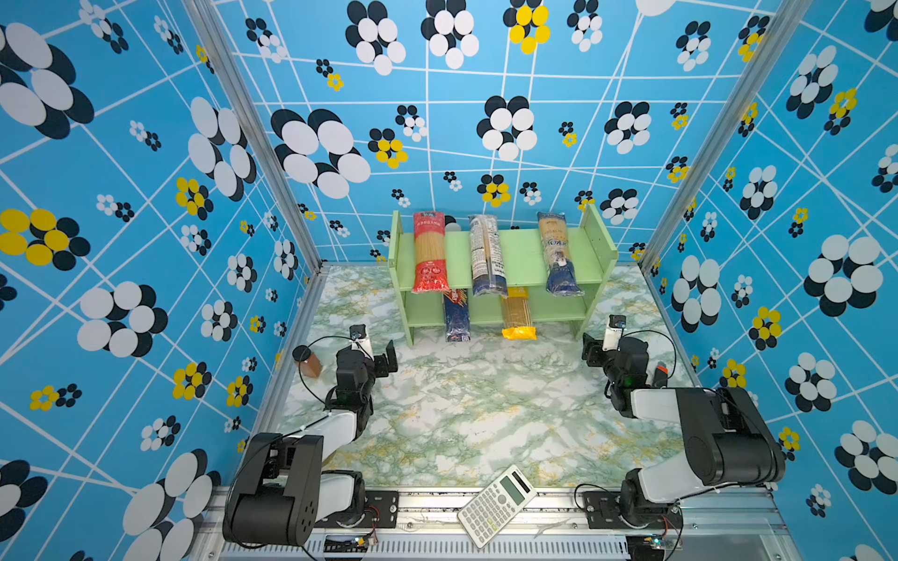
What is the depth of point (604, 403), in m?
0.90
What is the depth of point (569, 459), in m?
0.82
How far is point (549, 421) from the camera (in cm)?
87.5
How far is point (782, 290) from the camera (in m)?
0.74
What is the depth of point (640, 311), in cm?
109.6
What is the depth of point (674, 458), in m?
0.56
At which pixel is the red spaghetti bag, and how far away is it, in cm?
(430, 269), 77.9 cm
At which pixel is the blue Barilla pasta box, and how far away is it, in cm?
(457, 316), 87.5 cm
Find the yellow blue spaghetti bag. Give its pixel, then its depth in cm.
(561, 279), 76.2 cm
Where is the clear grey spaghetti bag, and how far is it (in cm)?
(488, 272), 78.6 cm
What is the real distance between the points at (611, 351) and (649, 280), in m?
0.55
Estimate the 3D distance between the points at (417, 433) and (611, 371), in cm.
49.3
